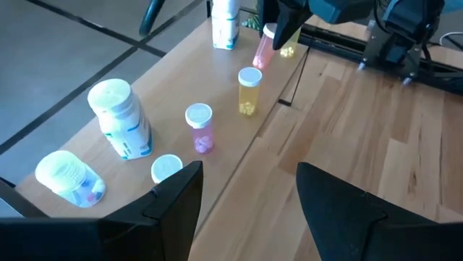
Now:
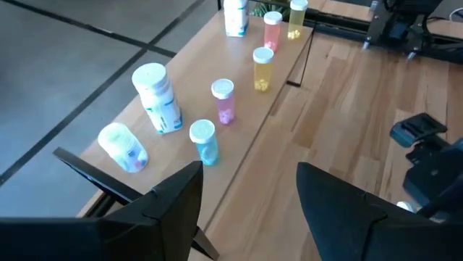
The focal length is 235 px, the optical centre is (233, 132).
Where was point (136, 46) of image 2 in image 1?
[127, 43]
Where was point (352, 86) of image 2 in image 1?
[345, 109]
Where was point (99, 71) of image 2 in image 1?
[85, 66]
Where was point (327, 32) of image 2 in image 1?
[323, 49]
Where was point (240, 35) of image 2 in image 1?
[228, 47]
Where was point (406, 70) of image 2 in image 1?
[401, 96]
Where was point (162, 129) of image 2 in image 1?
[126, 155]
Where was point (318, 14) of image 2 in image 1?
[315, 30]
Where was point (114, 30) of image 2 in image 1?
[105, 24]
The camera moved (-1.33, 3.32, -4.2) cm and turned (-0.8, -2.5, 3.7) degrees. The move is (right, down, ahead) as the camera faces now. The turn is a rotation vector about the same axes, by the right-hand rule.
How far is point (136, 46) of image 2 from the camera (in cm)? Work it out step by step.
In image 1: (127, 43)
Lens distortion: small
Without the rotation = (127, 43) rotated by (0.8, 2.5, -3.7) degrees = (133, 48)
Disparity in x = 133 − 136 = -3 px, too small to triangulate
Estimated depth ≈ 214.5 cm
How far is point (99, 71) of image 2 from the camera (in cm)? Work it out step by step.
In image 1: (85, 66)
Lens distortion: small
Without the rotation = (85, 66) rotated by (0.8, 2.5, -3.7) degrees = (95, 73)
Disparity in x = 95 − 99 = -4 px, too small to triangulate
Estimated depth ≈ 195.8 cm
